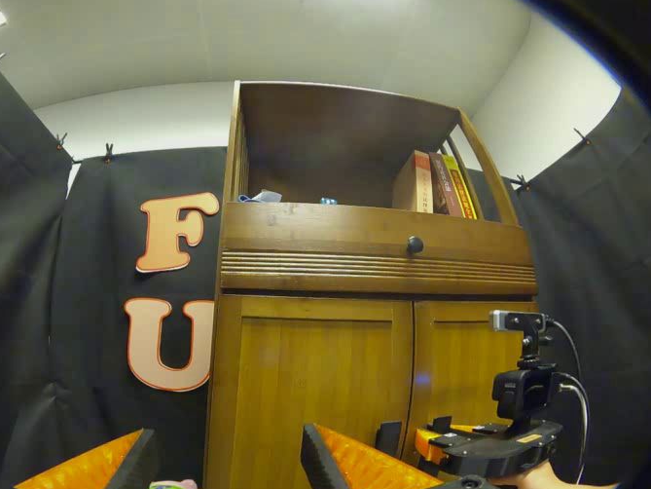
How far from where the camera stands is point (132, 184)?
0.999 m

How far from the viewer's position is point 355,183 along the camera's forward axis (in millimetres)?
988

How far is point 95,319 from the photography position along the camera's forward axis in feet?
2.458

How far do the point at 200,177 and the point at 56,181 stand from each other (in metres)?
0.568

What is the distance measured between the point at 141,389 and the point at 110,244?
0.580 meters

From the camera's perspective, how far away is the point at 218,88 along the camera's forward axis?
5.094 ft

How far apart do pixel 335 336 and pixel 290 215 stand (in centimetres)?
21.2

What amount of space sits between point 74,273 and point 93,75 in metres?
1.759

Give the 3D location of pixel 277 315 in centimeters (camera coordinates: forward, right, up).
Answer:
(39.8, -6.1, -10.6)

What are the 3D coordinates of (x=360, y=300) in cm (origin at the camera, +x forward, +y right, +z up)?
(43.3, 5.1, -8.6)

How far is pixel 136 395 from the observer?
0.698m

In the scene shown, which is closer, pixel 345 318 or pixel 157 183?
pixel 345 318

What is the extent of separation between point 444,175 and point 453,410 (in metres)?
0.614

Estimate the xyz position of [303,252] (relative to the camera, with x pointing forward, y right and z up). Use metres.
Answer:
(0.448, -0.032, -0.013)

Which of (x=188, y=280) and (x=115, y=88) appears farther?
(x=115, y=88)

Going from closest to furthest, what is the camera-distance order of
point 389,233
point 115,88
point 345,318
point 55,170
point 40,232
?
point 345,318 → point 389,233 → point 40,232 → point 55,170 → point 115,88

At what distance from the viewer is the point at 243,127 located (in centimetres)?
77.0

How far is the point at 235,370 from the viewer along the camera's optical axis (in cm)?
35.5

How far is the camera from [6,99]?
491mm

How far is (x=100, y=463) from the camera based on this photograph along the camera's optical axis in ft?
0.226

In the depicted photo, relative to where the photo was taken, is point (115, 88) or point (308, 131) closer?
point (308, 131)

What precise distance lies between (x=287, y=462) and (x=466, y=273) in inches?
16.91

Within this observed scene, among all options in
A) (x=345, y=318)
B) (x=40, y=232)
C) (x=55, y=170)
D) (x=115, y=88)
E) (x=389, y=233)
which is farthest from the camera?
(x=115, y=88)
